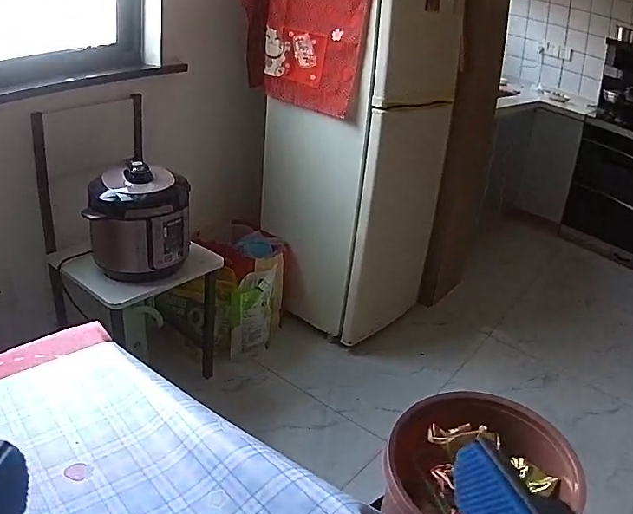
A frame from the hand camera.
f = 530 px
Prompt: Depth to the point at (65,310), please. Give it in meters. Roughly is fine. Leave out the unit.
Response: 1.56

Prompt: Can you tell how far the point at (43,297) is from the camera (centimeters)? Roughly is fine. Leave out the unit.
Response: 150

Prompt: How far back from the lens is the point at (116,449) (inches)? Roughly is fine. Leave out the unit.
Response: 19

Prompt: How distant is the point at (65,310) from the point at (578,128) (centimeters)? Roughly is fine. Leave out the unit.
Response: 288

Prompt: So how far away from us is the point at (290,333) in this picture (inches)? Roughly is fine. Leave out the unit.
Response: 77

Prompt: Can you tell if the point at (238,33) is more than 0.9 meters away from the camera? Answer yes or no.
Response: Yes.

